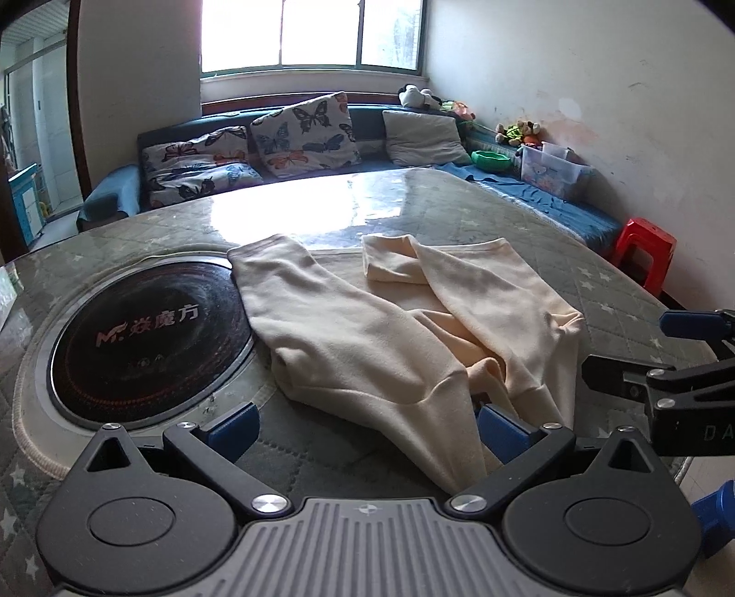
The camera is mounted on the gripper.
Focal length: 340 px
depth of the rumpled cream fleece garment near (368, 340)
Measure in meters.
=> 0.27
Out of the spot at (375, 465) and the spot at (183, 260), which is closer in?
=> spot at (375, 465)
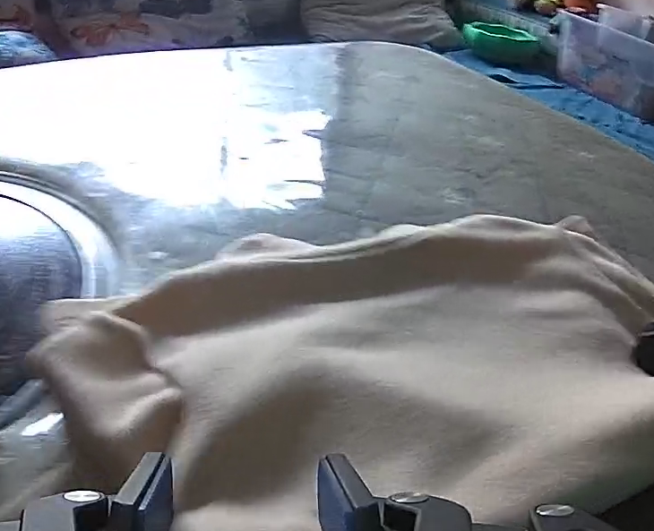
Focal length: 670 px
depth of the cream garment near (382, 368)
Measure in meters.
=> 0.21
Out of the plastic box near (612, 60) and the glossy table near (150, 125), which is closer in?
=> glossy table
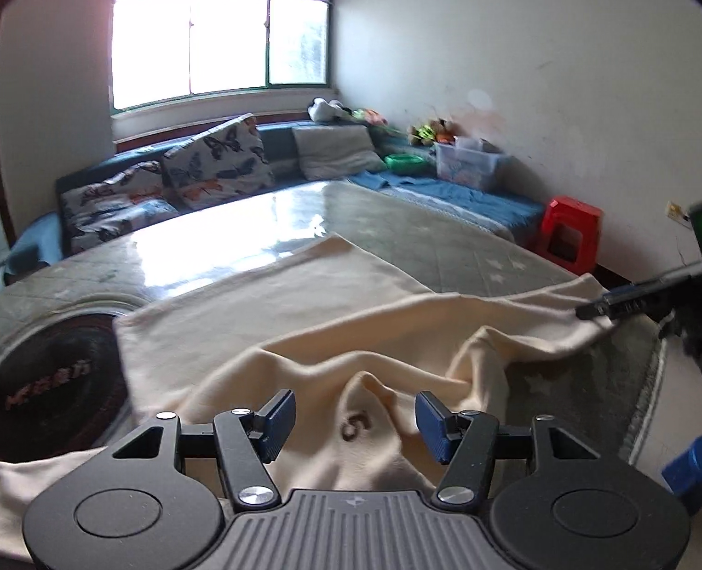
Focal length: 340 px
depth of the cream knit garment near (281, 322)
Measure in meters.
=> 0.29
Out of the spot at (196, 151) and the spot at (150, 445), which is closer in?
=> spot at (150, 445)
